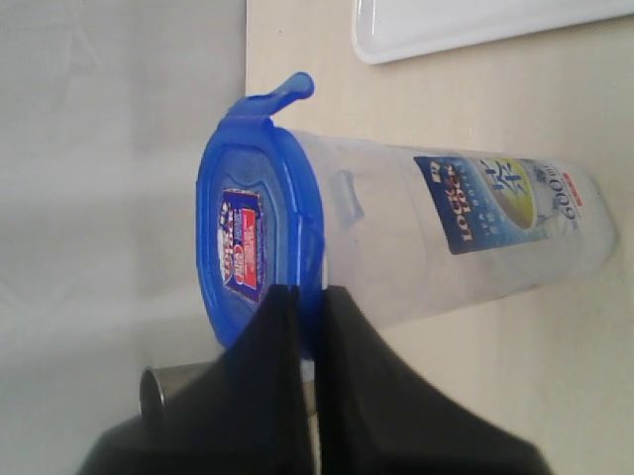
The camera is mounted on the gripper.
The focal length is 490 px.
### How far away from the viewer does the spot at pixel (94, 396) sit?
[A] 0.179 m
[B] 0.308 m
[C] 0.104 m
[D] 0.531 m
[D]

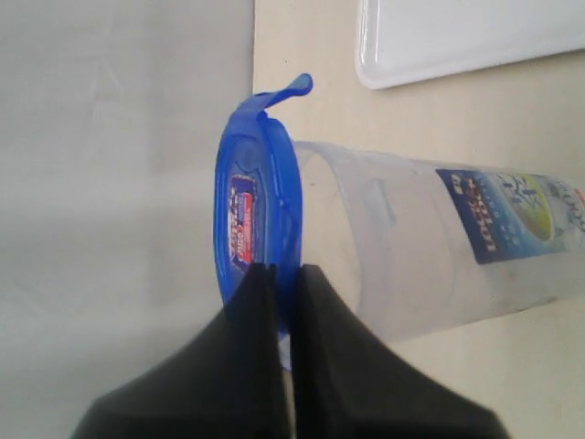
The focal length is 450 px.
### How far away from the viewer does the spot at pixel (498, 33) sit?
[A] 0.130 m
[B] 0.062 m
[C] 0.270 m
[C]

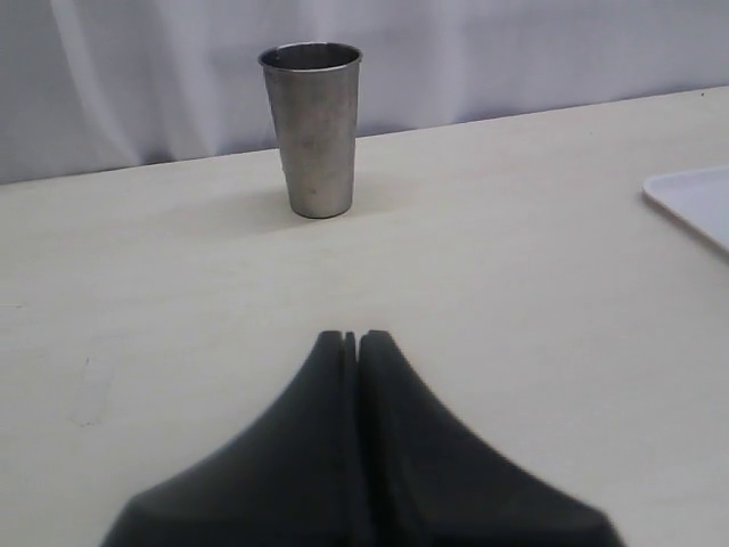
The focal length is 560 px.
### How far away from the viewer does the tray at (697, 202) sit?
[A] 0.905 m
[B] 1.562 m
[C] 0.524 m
[C]

